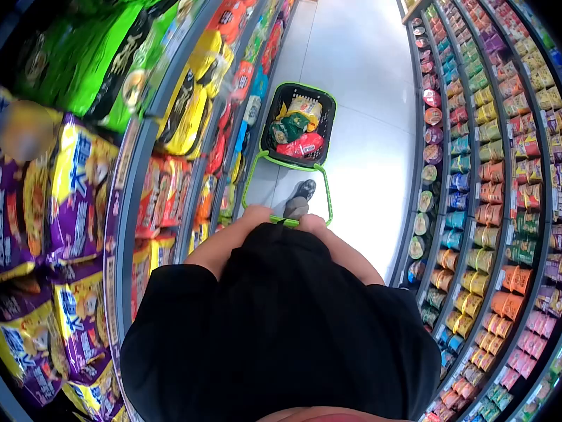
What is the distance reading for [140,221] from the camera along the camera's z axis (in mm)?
397

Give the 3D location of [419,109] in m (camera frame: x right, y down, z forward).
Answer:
(1.257, -0.914, 1.498)

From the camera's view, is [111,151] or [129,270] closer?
[111,151]

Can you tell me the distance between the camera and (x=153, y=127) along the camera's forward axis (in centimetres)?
31.7

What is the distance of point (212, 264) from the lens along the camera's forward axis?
0.425m

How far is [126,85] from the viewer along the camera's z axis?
0.713ft

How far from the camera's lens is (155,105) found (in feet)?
1.002

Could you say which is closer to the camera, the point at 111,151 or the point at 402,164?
the point at 111,151

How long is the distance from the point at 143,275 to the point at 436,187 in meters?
1.921

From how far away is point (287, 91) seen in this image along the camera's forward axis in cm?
118.8

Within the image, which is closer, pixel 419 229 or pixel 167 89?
pixel 167 89

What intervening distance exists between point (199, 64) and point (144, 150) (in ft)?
1.275

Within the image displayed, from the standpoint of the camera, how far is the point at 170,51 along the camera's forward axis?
281mm

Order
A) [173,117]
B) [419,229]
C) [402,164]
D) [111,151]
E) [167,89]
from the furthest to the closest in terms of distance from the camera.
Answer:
[402,164] → [419,229] → [173,117] → [167,89] → [111,151]

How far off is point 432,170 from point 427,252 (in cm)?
62.6

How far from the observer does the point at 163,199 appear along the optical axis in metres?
0.472

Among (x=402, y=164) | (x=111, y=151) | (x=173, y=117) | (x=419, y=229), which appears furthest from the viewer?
(x=402, y=164)

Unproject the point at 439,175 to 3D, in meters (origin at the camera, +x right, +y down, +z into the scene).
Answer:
(1.226, -0.279, 1.323)

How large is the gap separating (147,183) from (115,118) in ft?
0.617

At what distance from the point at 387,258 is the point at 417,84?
1.672 m

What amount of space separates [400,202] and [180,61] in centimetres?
183.7

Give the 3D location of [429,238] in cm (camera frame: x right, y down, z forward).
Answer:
(113.1, 19.9, 134.8)

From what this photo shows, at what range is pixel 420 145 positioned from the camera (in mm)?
1486
